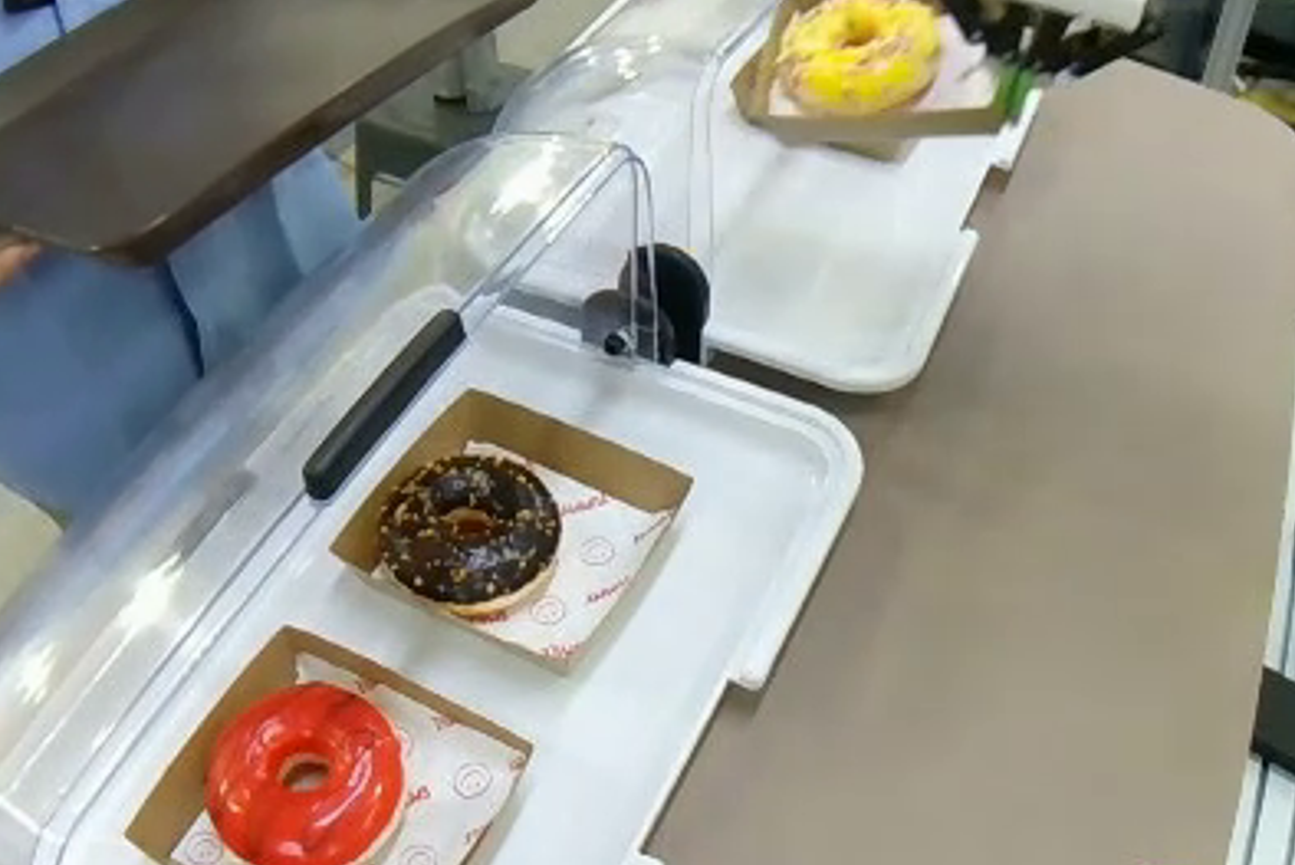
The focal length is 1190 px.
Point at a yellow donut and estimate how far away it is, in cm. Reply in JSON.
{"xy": [862, 50], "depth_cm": 61.6}
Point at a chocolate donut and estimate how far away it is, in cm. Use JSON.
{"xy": [474, 527], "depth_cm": 58.9}
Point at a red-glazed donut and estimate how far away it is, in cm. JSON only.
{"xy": [307, 774], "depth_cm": 50.9}
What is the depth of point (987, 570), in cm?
62.8
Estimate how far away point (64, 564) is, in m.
0.398
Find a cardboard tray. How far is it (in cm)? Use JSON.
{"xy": [481, 416], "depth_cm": 63.8}
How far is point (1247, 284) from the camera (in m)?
0.793
